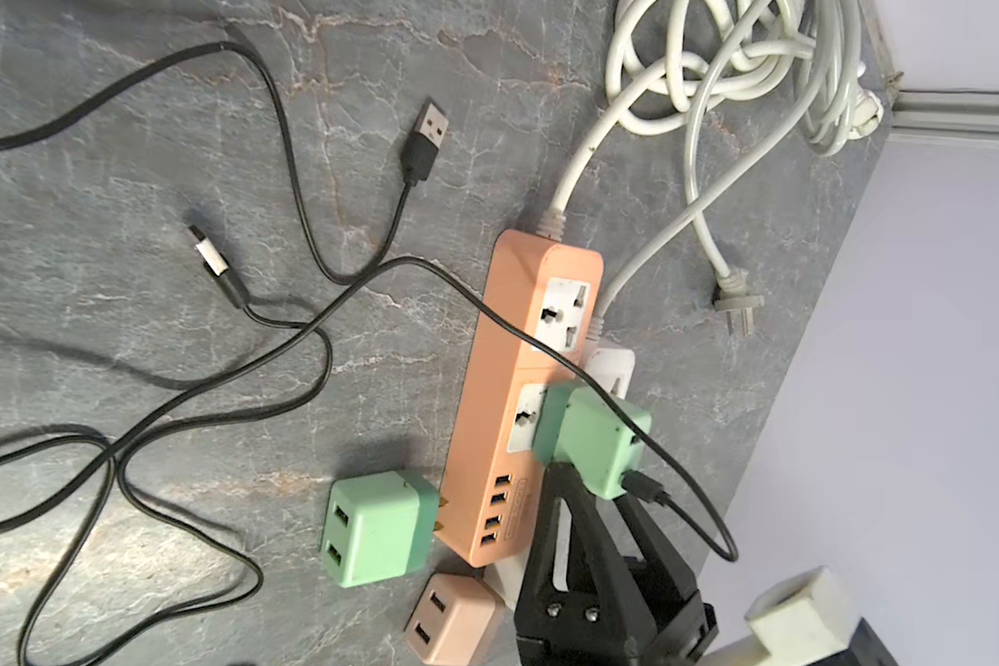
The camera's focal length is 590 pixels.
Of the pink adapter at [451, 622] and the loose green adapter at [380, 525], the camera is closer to the loose green adapter.
